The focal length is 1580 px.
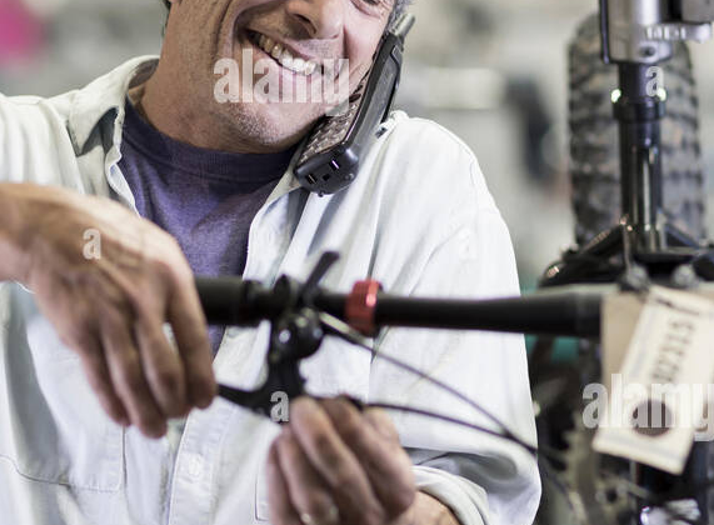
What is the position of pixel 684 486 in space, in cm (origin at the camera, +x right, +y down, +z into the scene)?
(18, 12, 90)

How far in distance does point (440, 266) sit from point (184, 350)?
314 mm

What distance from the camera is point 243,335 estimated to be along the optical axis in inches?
38.1

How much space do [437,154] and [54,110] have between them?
0.28 m

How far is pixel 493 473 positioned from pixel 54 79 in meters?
2.97

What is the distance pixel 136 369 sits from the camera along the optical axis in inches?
33.2

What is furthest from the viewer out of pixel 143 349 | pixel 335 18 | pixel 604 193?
pixel 604 193

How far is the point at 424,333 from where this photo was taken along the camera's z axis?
3.42 feet

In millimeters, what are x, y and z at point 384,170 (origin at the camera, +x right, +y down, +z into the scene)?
(20, -66, 1134)

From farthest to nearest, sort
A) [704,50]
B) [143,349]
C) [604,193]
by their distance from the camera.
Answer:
1. [704,50]
2. [604,193]
3. [143,349]

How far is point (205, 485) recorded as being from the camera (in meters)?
1.06

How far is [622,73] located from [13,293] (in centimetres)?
44

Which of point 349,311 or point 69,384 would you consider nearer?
point 349,311

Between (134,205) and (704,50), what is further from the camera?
(704,50)

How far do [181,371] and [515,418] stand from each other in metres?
0.31

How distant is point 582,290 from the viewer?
0.88m

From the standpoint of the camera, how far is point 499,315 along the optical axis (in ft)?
2.87

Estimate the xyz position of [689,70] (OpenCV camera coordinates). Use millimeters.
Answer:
(262, -152, 1250)

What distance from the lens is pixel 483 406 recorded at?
1.06 m

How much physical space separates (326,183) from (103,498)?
0.26m

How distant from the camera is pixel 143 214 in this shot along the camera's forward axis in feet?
3.59

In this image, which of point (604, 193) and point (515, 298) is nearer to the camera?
point (515, 298)

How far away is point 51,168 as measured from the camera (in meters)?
1.12
